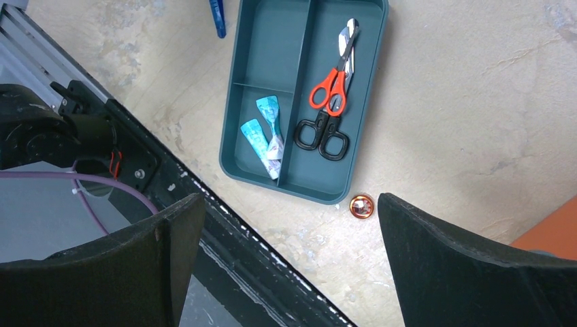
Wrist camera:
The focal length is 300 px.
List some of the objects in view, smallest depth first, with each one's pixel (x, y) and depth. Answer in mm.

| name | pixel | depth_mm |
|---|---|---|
| orange-handled scissors | [334, 84] | 314 |
| small round copper object | [362, 206] | 322 |
| black-handled scissors | [325, 126] | 324 |
| teal divided tray | [283, 48] | 334 |
| light blue packet | [268, 107] | 340 |
| light blue packet | [252, 129] | 354 |

